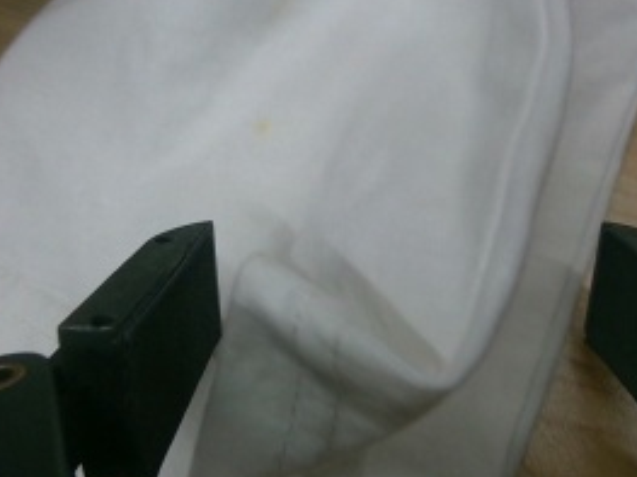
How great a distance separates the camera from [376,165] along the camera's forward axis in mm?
111

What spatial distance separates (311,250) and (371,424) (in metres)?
0.036

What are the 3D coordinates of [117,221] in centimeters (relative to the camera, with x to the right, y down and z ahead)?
(-4.8, -0.4, 13.1)

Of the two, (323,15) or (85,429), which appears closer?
(85,429)

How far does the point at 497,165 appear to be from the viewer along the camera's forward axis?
0.095 metres

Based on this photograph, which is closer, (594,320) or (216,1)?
(594,320)

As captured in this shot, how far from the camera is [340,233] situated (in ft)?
0.349

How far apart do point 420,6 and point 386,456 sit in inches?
4.14

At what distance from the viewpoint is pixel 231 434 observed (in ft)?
0.317

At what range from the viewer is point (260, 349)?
9.8 cm

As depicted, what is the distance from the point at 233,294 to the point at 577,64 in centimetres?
10.2

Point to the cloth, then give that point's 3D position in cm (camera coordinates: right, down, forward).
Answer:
[330, 170], at (0.3, -1.5, 11.8)

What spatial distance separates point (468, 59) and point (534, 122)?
1.10 inches

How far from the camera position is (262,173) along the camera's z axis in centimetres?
12.5

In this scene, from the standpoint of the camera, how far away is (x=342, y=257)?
0.336 ft

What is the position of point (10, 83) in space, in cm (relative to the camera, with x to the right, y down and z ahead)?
(-9.5, -4.8, 16.7)

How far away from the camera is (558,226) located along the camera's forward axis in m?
0.117

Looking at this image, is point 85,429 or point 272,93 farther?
point 272,93
